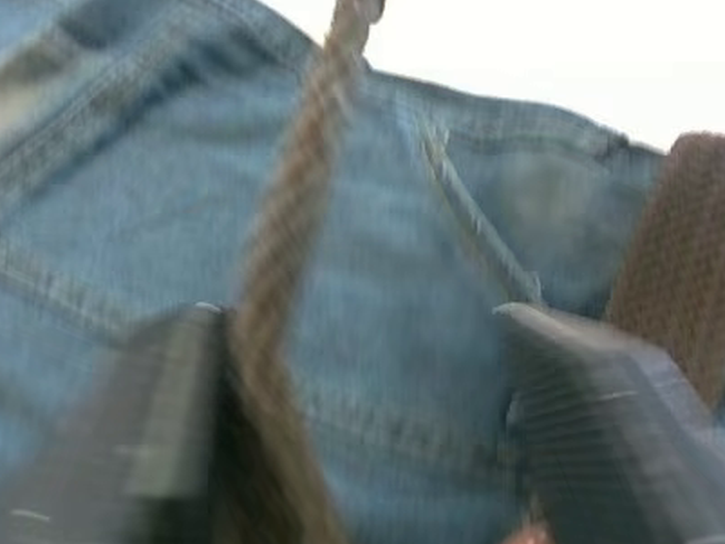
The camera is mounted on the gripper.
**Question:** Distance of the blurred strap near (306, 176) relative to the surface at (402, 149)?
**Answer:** 0.197 m

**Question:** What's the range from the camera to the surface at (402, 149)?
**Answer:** 0.280 m

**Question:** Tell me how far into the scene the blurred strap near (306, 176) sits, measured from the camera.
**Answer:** 0.088 m

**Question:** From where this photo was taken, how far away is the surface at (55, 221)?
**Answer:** 0.249 m

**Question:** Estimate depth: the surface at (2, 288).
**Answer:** 0.228 m

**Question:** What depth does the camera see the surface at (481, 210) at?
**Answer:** 0.250 m

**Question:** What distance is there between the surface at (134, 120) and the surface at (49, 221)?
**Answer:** 0.059 m

